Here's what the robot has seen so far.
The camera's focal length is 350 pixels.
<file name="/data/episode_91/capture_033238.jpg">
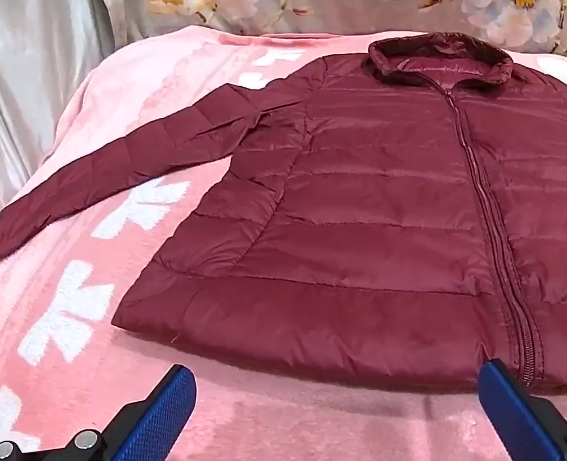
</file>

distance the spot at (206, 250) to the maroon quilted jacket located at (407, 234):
5.7 in.
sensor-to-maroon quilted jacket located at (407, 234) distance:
8.9 in.
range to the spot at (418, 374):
5.8 in.
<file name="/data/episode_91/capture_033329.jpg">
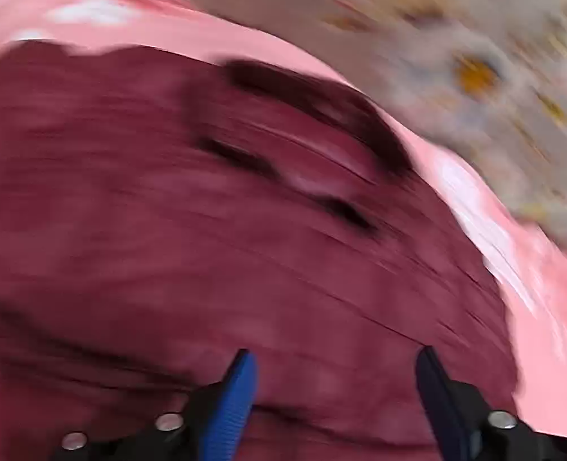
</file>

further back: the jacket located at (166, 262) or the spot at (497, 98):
The spot at (497, 98).
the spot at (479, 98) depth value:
16.9 in.
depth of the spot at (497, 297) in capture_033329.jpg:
13.0 in.
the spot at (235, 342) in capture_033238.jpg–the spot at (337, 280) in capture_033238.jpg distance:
2.8 in.
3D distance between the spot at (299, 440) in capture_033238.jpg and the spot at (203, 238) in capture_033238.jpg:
6.4 in.
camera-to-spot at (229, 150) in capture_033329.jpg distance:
10.3 in.
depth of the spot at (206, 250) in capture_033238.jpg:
9.9 in.
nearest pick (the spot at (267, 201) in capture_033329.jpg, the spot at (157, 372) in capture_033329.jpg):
The spot at (157, 372) in capture_033329.jpg.
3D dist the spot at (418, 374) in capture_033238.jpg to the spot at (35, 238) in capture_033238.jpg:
17.4 in.
